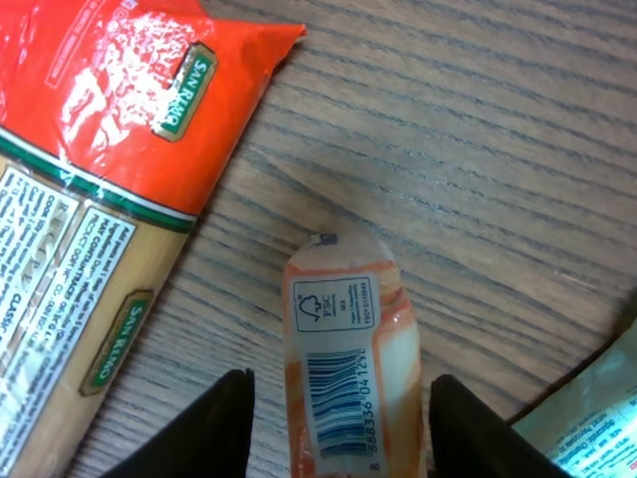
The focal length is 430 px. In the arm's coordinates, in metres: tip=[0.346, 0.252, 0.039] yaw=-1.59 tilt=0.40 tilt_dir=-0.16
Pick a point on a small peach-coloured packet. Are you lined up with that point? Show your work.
Small peach-coloured packet: at (353, 306)
Going straight down, the gripper lands at: (341, 395)
Gap right in the image: about 0.002 m
Gap up in the image: about 0.021 m
Image right, in the arm's axes = (cos(yaw), sin(yaw)) = (cos(-1.59), sin(-1.59)) = (-0.019, -1.000)
Image up, in the arm's axes = (-sin(yaw), cos(yaw)) = (1.000, -0.019)
Move = gap right * image right + gap up * image up = 0.002 * (-0.019, -1.000) + 0.021 * (1.000, -0.019) = (0.021, -0.002) m
Target = tip + move = (0.346, 0.252) + (0.021, -0.002) = (0.367, 0.250) m
Distance to move = sqrt(0.021^2 + (-0.002)^2) = 0.021 m
Lined up (within 0.02 m)? 0.021 >= 0.02, so no
